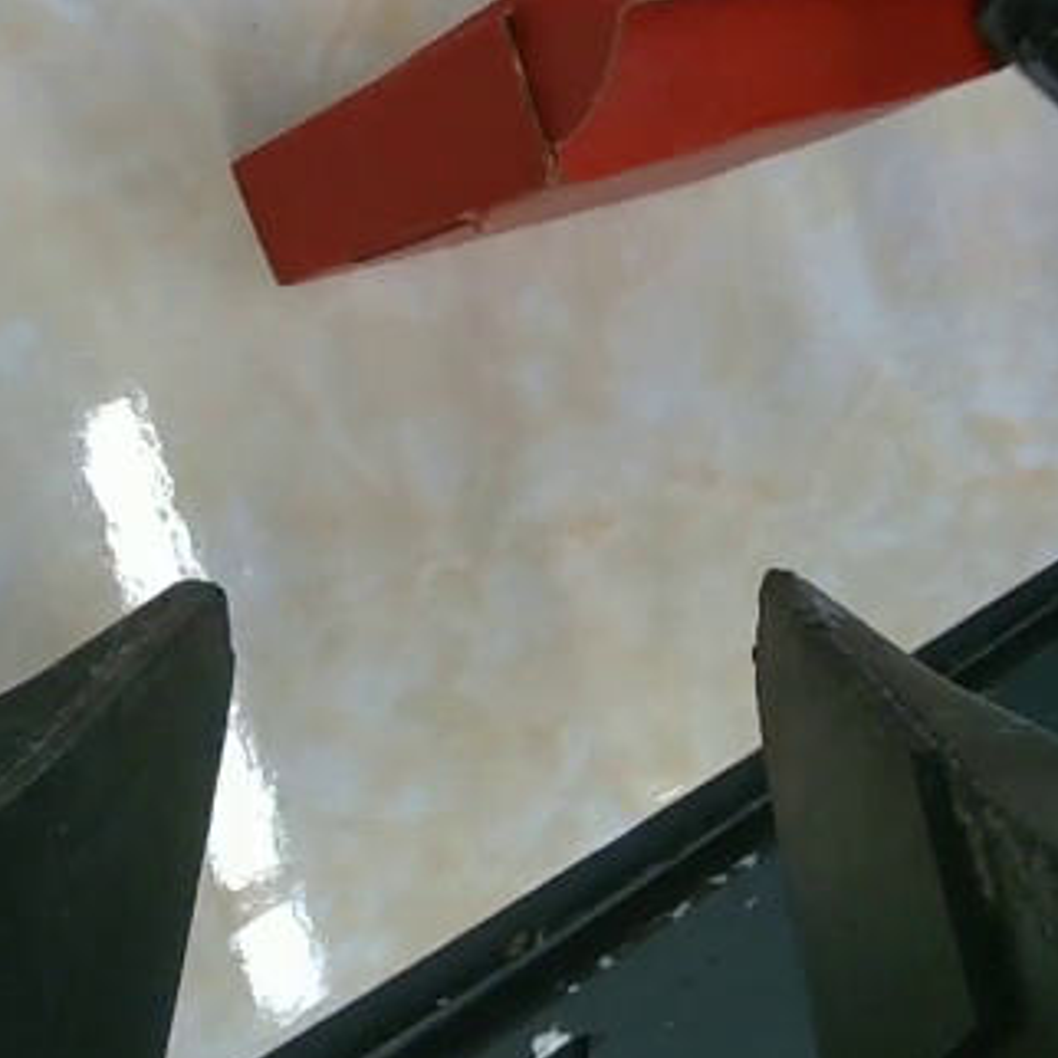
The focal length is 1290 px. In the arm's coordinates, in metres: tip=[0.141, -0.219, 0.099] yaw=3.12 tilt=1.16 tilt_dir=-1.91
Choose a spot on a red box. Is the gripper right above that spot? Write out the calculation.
Red box: at (606, 83)
Where the gripper would land: (195, 637)
Offset right in the image ≈ 0.018 m
Offset up in the image ≈ 0.070 m
Image right, in the arm's axes = (cos(yaw), sin(yaw)) = (cos(3.12), sin(3.12)) = (-1.000, 0.022)
Image up, in the arm's axes = (-sin(yaw), cos(yaw)) = (-0.022, -1.000)
Move = offset right × image right + offset up × image up = 0.018 × (-1.000, 0.022) + 0.070 × (-0.022, -1.000) = (-0.020, -0.070) m
Target = tip + move = (0.141, -0.219) + (-0.020, -0.070) = (0.121, -0.289) m
Length of the move = √((-0.020)² + (-0.070)²) = 0.073 m
Lined up (within 0.02 m)? 0.073 ≥ 0.02, so no
